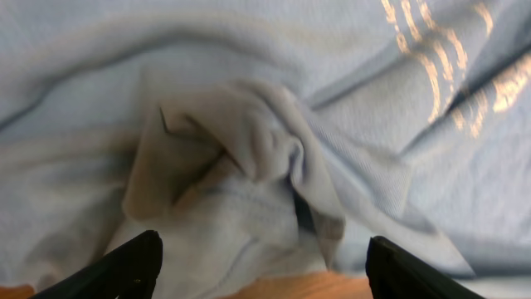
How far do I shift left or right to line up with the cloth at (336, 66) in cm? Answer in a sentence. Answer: The off-center distance of the cloth from the gripper centerline is 3.7cm to the right.
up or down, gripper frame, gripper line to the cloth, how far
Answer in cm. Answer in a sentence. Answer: Relative to where the jaws point in the wrist view, the cloth is 5.0cm up.
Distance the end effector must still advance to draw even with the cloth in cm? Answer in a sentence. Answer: Only counting the approach direction, the cloth is forward of the fingertip plane by 7.2cm.
